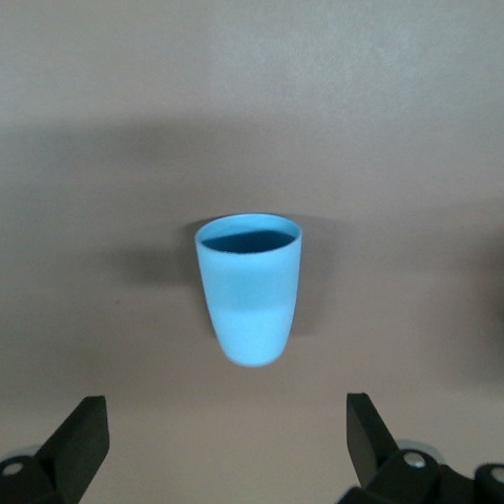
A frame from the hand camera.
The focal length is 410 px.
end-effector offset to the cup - 0.8 cm right, 0.6 cm up, 12.4 cm forward.
